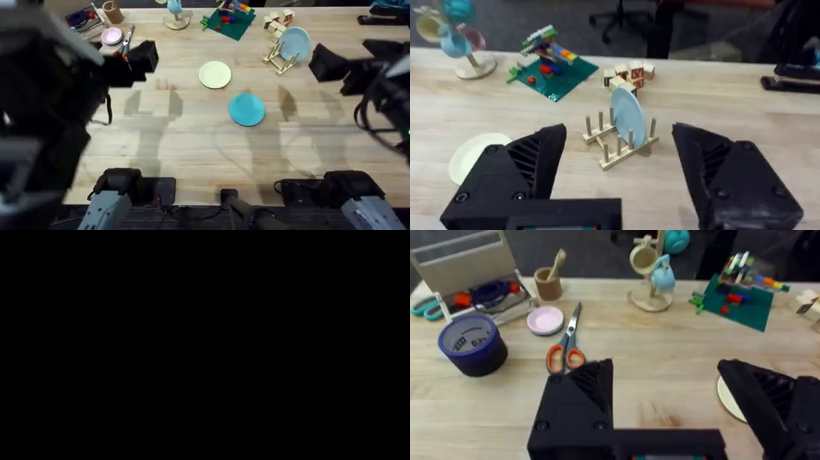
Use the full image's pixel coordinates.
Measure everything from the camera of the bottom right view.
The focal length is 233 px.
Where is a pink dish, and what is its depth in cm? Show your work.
Position in the image: (545, 319)
Edge pixels: (526, 321), (563, 321)
Size in the image = 563 - 526 = 37 px
Physical size ~ 8.1 cm
Depth = focal length * physical size / size in the image = 233 * 8.1 / 37 = 51.0 cm
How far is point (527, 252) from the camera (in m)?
2.01
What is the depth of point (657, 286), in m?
0.50
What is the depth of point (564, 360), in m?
0.47
